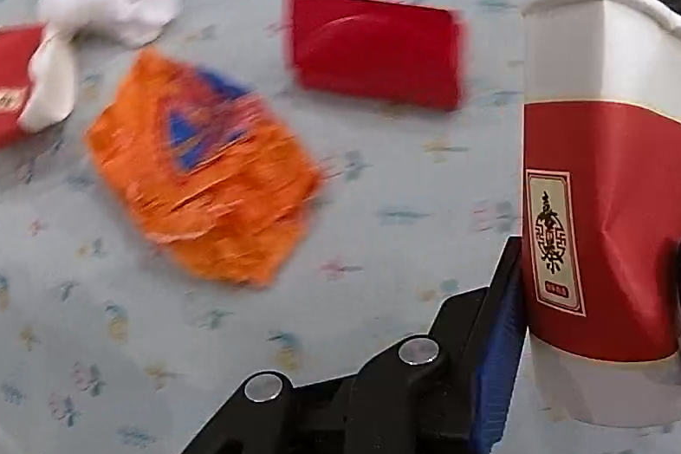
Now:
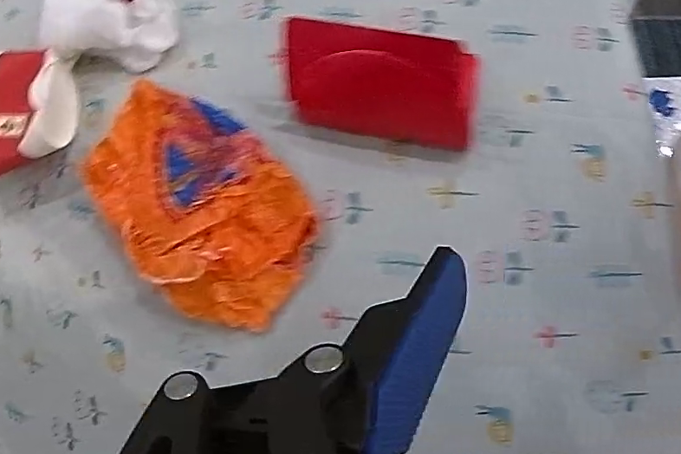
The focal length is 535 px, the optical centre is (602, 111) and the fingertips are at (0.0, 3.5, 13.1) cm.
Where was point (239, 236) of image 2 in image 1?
[244, 194]
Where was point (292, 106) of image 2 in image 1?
[294, 72]
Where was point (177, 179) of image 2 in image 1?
[181, 143]
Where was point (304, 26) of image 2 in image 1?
out of view
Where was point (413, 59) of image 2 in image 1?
[408, 27]
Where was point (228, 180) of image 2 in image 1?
[233, 141]
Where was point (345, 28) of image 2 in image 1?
[343, 0]
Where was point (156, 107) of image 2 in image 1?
[159, 77]
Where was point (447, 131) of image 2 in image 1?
[440, 93]
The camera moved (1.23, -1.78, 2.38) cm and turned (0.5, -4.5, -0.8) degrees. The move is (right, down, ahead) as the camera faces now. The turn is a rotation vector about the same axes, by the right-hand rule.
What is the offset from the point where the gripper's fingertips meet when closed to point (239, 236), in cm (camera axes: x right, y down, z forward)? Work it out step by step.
Same point in image 1: (244, 194)
Lens distortion: too large to triangulate
Depth by eye ~ 18.9 cm
Right of the camera ~ -15.8 cm
Down from the camera ~ 5.5 cm
From the fingertips = (right, down, depth) - fingertips = (-15.8, 5.5, 18.9) - (0.0, 3.5, 13.1) = (-15.8, 2.0, 5.8) cm
Between the fingers? no
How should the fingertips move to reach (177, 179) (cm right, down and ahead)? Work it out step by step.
Same point in image 1: (181, 143)
Lens distortion: too large to triangulate
Depth by eye ~ 19.7 cm
Right of the camera ~ -20.6 cm
Down from the camera ~ 3.3 cm
From the fingertips = (right, down, depth) - fingertips = (-20.6, 3.3, 19.7) - (0.0, 3.5, 13.1) = (-20.6, -0.2, 6.6) cm
Between the fingers? no
